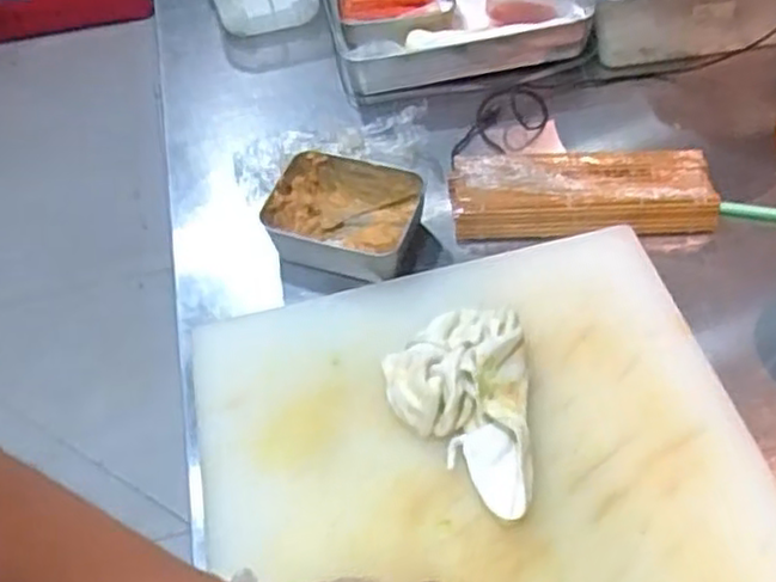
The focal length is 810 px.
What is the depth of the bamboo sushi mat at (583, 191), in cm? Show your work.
Edges: (449, 201), (717, 192)
Physical span: about 25.6 cm
Span in the image = sqrt((717 - 449)^2 + (201 - 192)^2) = 268 px
Distance from the camera = focal length * physical span / span in the image = 810 * 25.6 / 268 = 77.4 cm
